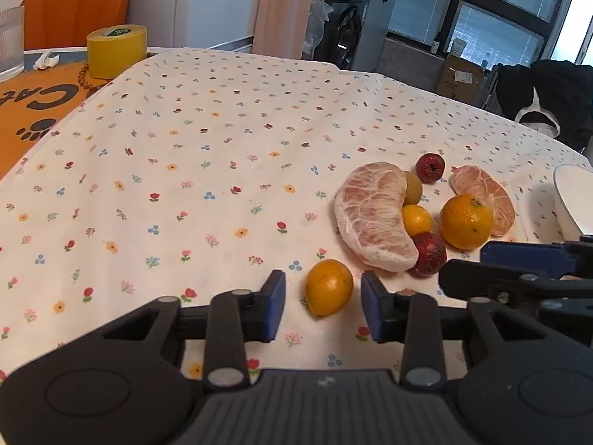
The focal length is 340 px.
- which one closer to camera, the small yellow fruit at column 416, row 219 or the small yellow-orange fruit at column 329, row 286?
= small yellow-orange fruit
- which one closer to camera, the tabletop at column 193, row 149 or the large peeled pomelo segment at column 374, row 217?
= large peeled pomelo segment
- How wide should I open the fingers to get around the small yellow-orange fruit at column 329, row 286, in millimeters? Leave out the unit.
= 27
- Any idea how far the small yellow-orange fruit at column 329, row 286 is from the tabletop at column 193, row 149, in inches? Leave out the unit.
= 6.0
